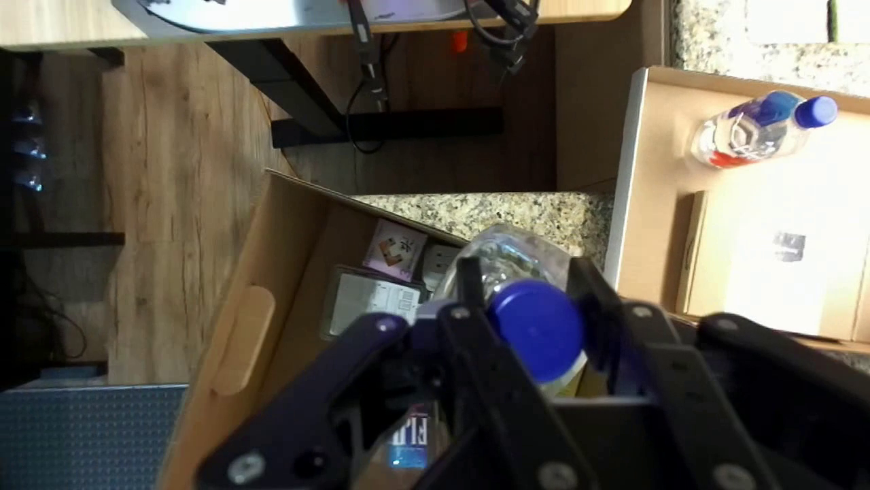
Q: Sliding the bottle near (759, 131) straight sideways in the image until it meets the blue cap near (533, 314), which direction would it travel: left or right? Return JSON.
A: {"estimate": "left"}
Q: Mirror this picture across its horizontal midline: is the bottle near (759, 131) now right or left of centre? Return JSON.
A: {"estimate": "right"}
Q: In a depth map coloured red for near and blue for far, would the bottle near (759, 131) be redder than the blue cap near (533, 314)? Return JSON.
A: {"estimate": "no"}
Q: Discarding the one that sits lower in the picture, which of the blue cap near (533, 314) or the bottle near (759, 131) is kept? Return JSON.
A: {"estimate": "the bottle"}
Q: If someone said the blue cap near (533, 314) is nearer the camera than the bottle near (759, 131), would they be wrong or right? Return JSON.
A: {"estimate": "right"}
